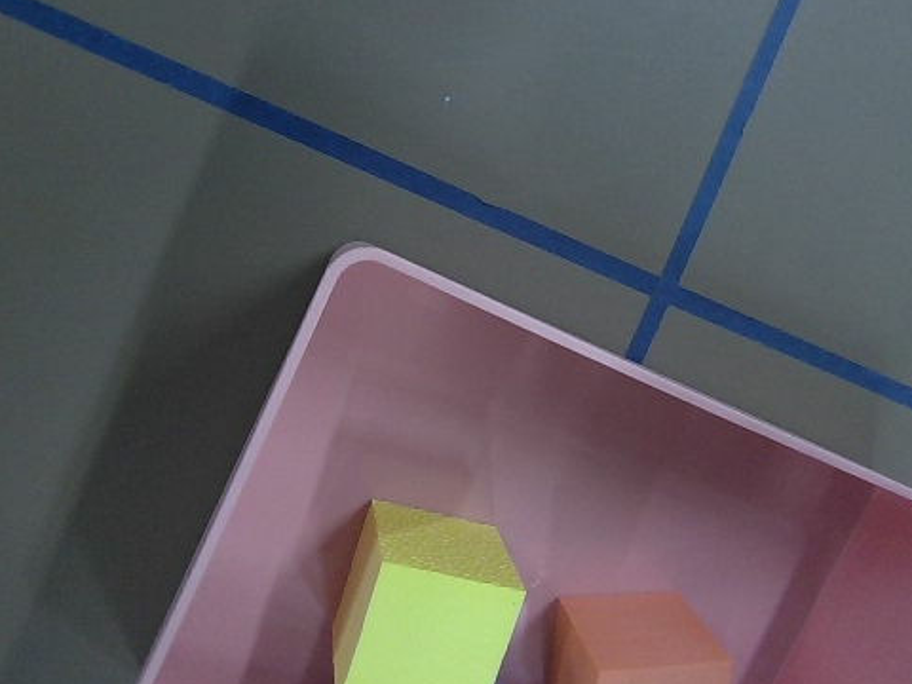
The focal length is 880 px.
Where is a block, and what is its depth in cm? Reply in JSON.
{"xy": [434, 595], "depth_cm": 34.9}
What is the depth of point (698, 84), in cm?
40.1
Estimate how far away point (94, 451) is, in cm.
37.2
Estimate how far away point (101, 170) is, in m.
0.354
